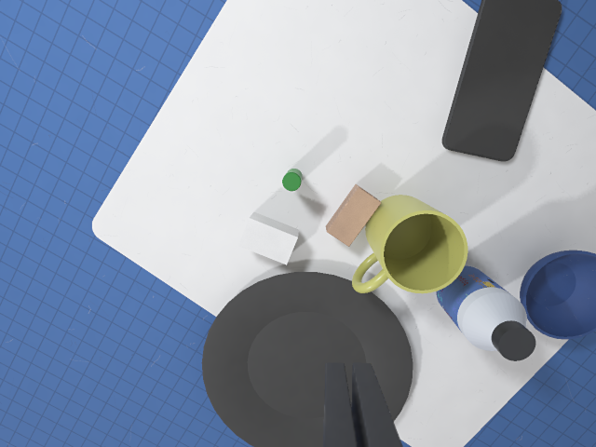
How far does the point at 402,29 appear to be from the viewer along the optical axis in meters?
0.39

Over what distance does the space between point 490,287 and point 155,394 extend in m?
0.41

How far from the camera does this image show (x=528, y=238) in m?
0.43

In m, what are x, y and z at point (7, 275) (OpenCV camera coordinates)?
(-0.347, 0.062, 0.461)

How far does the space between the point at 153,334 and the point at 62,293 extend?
0.387 feet

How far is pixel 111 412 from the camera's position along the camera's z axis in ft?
1.63

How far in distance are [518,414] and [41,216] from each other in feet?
2.04

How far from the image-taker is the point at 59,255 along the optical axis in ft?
1.49

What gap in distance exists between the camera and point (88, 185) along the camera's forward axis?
0.43 m

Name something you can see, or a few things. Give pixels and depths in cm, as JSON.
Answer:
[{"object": "phone", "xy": [500, 76], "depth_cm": 38.6}, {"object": "cylinder", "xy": [292, 180], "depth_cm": 36.9}, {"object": "bottle", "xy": [487, 314], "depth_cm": 33.8}, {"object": "plate", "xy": [291, 352], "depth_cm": 46.3}, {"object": "block", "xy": [269, 237], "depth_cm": 40.2}, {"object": "bowl", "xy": [562, 294], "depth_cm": 43.7}]

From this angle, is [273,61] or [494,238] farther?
[494,238]

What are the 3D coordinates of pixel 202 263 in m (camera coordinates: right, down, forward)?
(-0.111, 0.046, 0.447)

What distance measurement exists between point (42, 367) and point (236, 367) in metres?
0.25

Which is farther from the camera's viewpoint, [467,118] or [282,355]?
[282,355]

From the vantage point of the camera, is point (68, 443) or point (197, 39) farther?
point (68, 443)

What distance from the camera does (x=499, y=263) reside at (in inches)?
17.14

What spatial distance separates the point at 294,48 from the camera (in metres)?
0.40

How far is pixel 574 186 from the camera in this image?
16.33 inches
